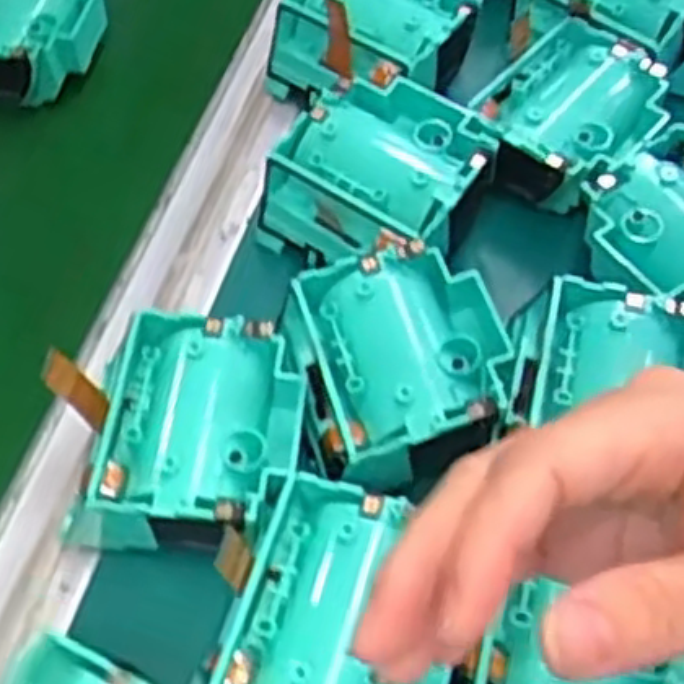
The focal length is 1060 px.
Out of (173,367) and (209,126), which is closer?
(173,367)

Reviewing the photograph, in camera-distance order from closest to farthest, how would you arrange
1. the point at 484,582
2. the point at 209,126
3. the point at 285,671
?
1. the point at 484,582
2. the point at 285,671
3. the point at 209,126

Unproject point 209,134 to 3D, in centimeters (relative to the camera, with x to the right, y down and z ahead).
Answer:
(-6.0, -9.5, 47.7)

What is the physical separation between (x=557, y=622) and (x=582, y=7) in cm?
31.3

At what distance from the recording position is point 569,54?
43.7cm

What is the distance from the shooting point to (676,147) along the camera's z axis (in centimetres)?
41.4

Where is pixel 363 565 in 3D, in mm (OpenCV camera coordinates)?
(7, 66, 323)

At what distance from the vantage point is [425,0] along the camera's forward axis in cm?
45.6

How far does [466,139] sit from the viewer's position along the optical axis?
1.352 ft

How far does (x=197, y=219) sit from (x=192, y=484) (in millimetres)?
147

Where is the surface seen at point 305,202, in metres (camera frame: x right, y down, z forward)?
(-0.015, -0.056, 0.419)

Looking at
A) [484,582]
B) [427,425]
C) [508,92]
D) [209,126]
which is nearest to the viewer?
[484,582]

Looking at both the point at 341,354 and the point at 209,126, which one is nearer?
the point at 341,354

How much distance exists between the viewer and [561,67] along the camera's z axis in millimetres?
436

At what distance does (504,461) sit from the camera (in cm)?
22.0

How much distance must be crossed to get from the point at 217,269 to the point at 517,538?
255 mm

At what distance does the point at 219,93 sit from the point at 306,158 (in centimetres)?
10.9

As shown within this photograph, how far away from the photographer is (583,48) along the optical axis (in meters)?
0.437

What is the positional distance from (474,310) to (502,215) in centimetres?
6.5

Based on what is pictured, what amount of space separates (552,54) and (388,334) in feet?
0.507

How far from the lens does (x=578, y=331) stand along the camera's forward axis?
0.365 m

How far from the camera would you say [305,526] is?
33.3cm

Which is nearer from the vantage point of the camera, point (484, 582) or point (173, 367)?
point (484, 582)
